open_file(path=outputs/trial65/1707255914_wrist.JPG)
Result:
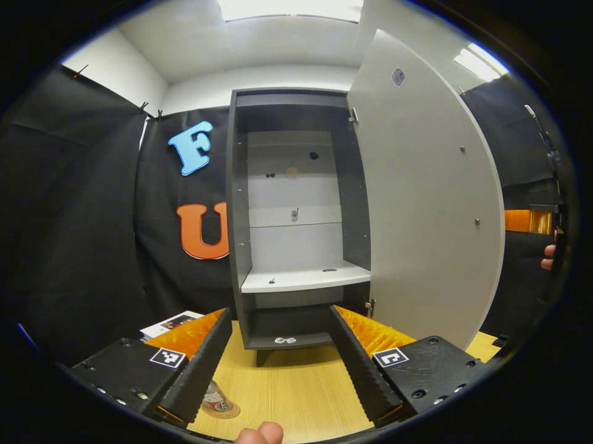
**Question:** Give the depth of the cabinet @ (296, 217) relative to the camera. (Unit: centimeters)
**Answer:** about 72.4 cm

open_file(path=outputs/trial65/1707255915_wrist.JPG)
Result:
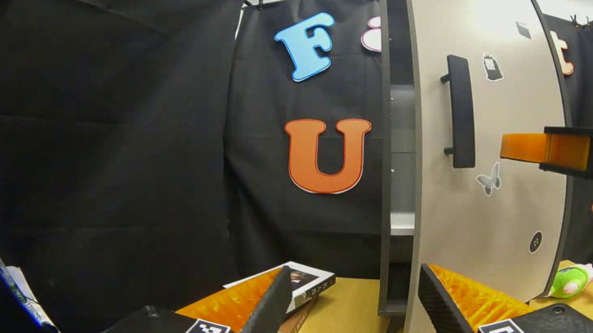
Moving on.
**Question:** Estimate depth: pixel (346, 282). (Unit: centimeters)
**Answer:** about 80.9 cm

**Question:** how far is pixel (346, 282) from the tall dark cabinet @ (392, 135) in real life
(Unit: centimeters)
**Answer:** about 64.5 cm

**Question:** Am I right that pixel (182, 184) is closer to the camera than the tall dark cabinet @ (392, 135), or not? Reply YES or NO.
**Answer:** NO

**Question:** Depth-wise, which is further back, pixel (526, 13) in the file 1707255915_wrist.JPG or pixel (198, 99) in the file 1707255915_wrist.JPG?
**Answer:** pixel (198, 99) in the file 1707255915_wrist.JPG

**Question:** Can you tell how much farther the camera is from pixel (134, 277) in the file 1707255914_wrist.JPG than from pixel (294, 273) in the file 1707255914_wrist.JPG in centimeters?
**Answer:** about 9.9 cm

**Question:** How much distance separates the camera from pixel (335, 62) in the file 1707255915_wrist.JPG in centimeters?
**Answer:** about 95.5 cm

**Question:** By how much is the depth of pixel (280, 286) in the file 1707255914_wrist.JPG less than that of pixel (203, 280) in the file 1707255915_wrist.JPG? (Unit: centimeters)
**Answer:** 43.5 cm

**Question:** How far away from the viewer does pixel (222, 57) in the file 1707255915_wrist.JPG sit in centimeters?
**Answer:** about 95.3 cm

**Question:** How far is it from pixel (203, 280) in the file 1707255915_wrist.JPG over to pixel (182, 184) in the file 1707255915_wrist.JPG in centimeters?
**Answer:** about 41.0 cm

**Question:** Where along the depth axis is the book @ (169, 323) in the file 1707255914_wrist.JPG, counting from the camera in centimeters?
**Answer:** about 50.1 cm

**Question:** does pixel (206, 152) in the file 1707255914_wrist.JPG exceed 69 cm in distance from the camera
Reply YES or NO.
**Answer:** YES

